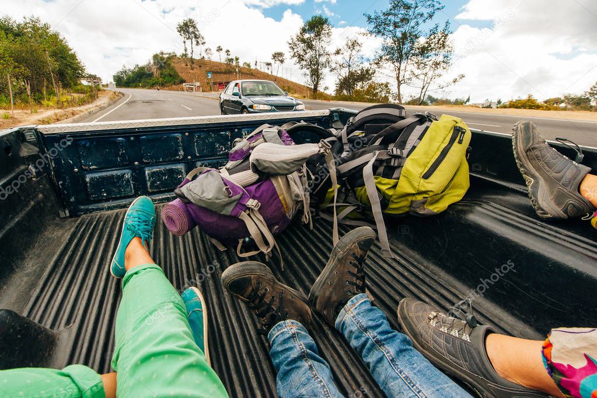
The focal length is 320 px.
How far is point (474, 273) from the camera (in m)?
0.91
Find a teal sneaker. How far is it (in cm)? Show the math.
Position in the image: (133, 229)
Endpoints: (114, 275), (149, 197)
Apparent size = sqrt((149 - 114)^2 + (275 - 197)^2) = 85 px
Real size ≈ 26.6 cm
Distance = focal length * real size / apparent size = 320 * 26.6 / 85 = 100.1 cm
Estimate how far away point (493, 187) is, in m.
1.05
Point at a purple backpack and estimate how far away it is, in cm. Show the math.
Position in the image: (247, 192)
Endpoints: (173, 233), (330, 147)
Apparent size = sqrt((330 - 173)^2 + (233 - 147)^2) = 179 px
Real size ≈ 53.2 cm
Distance = focal length * real size / apparent size = 320 * 53.2 / 179 = 95.1 cm
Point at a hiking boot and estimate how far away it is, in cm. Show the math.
Position in the image: (342, 274)
Endpoints: (321, 315), (366, 227)
Apparent size = sqrt((366 - 321)^2 + (315 - 227)^2) = 99 px
Real size ≈ 24.5 cm
Distance = focal length * real size / apparent size = 320 * 24.5 / 99 = 79.2 cm
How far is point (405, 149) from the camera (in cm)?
99.9
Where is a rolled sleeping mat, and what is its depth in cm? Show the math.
Position in the image: (177, 217)
Endpoints: (168, 203), (186, 232)
Apparent size = sqrt((186 - 168)^2 + (232 - 203)^2) = 34 px
Real size ≈ 10.0 cm
Distance = focal length * real size / apparent size = 320 * 10.0 / 34 = 94.1 cm
